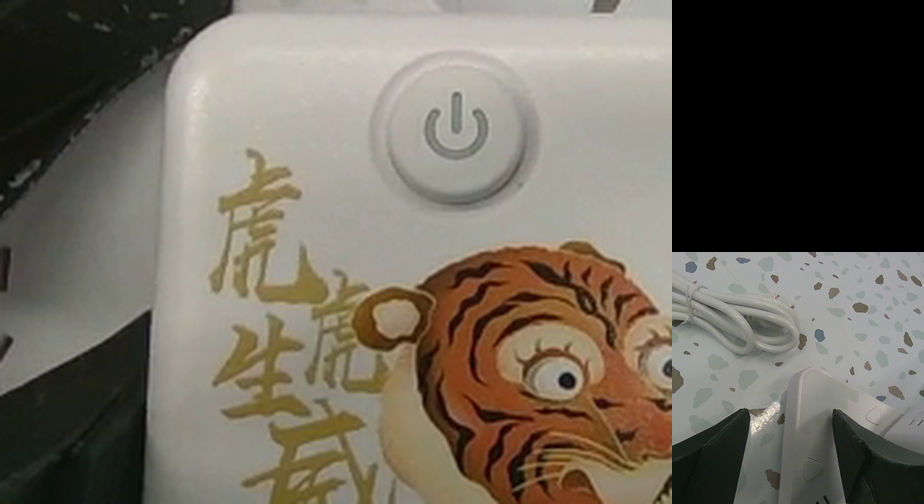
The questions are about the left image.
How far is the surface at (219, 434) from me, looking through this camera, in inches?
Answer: 4
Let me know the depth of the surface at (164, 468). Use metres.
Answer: 0.10
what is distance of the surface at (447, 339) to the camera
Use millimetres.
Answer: 95
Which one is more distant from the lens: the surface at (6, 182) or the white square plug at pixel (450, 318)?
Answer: surface at (6, 182)
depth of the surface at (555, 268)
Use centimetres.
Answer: 9
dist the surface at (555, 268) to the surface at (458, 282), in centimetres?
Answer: 1
